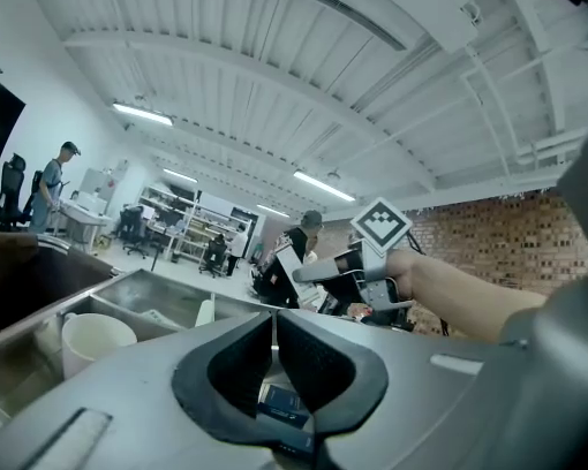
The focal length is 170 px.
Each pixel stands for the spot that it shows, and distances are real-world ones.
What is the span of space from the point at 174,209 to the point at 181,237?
29.91 inches

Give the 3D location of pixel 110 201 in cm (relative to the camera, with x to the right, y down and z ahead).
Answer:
(-389.5, -63.4, 244.4)

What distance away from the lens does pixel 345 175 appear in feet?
9.86

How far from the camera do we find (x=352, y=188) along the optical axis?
3388 millimetres

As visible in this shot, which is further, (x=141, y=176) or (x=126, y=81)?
(x=141, y=176)

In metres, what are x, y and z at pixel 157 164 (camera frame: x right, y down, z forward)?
(-3.594, -1.847, 3.506)

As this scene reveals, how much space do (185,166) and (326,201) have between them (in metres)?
3.67

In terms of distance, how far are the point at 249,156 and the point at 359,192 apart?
2295 millimetres

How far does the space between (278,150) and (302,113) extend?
103.1cm

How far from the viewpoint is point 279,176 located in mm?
3672

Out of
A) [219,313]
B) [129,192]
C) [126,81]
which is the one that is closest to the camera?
[219,313]

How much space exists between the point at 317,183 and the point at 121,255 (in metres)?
4.16

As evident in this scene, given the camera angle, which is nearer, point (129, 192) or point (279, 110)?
point (279, 110)

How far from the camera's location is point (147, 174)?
3.31m

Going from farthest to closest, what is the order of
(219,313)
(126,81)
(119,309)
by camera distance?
(126,81)
(219,313)
(119,309)

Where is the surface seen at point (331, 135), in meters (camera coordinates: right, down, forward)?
(0.537, -1.318, 2.115)

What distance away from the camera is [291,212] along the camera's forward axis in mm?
4284

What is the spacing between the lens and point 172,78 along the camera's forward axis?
1413 mm

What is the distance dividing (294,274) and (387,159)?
101.69 inches

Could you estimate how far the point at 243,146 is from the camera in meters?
2.80

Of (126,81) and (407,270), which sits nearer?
(407,270)

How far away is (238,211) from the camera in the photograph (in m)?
4.06

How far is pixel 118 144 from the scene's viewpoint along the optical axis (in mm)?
2355
